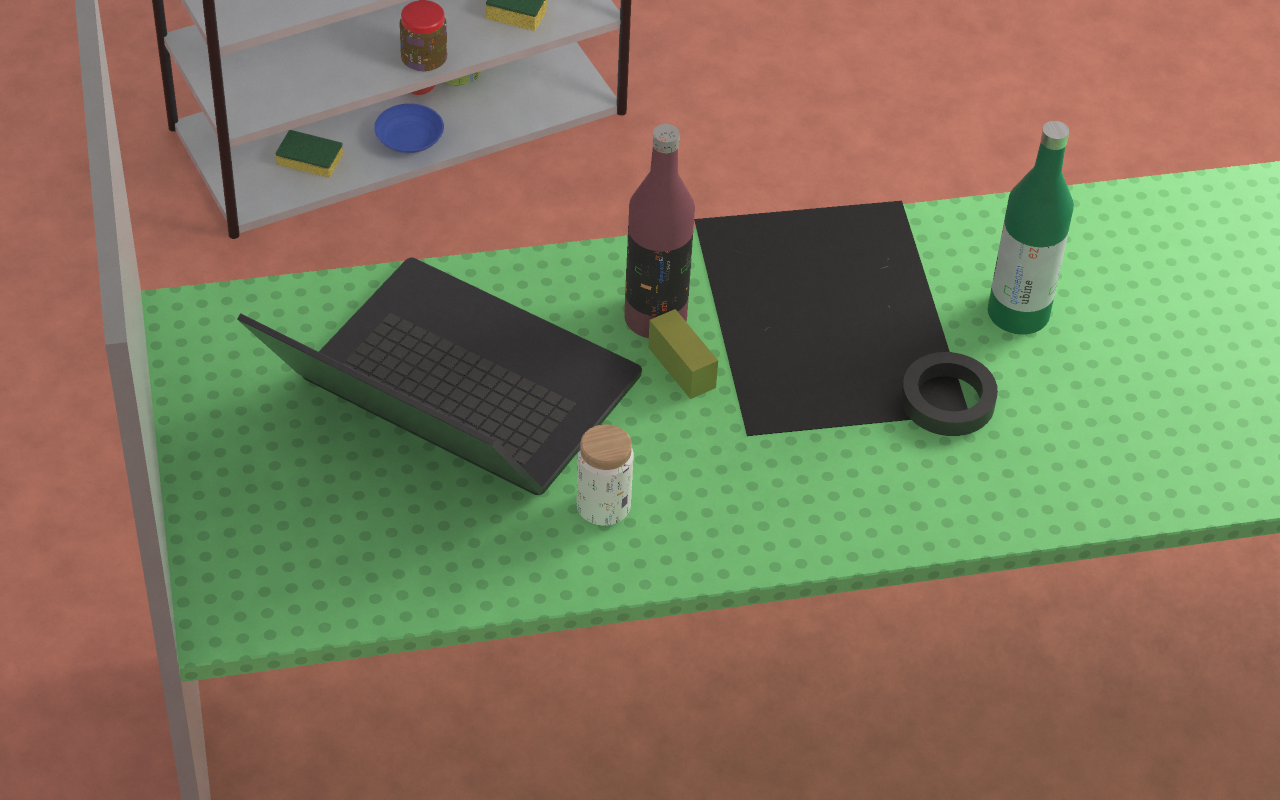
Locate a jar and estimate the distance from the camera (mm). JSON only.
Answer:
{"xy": [604, 475], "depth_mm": 2983}

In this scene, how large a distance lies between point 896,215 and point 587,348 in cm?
45.7

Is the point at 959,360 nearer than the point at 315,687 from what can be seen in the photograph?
Yes

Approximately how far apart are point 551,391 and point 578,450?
0.18 m

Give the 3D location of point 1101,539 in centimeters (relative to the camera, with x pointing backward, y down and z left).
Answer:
(-306.8, 15.8, -52.2)

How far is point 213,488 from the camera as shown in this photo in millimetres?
3072

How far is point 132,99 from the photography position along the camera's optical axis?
458.8cm

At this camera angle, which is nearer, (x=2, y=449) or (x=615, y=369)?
(x=615, y=369)

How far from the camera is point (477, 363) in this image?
319.5 cm

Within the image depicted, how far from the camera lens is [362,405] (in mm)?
3143

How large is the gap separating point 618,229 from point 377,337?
1.26 meters

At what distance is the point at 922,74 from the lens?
15.419 ft

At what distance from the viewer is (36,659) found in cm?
382.2

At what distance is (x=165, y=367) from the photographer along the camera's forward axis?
3.19m

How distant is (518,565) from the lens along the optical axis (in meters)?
3.02

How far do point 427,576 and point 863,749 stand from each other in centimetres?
98.8

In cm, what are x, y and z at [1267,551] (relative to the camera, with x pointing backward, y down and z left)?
(-402.9, 22.5, -93.2)

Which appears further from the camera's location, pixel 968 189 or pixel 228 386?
pixel 968 189

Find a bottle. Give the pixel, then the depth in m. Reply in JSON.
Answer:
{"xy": [1033, 240], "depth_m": 3.153}
